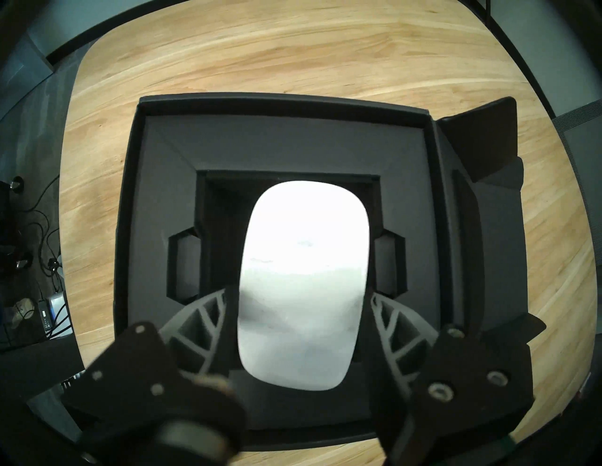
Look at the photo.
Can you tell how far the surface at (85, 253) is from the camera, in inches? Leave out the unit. 10.0
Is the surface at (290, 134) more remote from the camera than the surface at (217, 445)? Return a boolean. True
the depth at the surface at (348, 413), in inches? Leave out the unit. 5.1
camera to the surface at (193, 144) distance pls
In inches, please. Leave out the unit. 5.7
